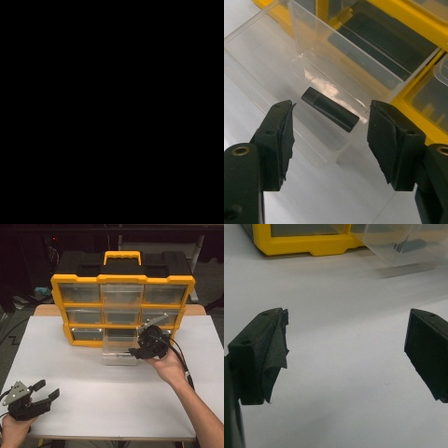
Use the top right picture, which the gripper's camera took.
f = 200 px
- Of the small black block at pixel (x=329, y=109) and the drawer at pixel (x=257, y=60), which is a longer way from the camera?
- The drawer
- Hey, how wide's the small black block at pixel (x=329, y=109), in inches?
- 0.7 inches
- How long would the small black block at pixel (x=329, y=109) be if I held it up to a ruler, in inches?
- 2.4 inches
